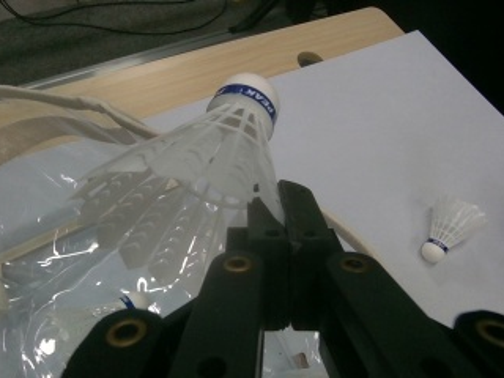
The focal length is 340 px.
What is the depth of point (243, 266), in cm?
7.3
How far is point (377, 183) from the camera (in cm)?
45.5
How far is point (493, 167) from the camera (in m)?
0.52
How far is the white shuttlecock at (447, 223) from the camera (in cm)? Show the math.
Physical size ≈ 7.2 cm
Opposite edges: (422, 245), (470, 204)
Size in the image = √((470 − 422)² + (245 − 204)²) = 63 px
Depth = focal length × physical size ÷ size in the image = 340 × 7.2 ÷ 63 = 38.9 cm
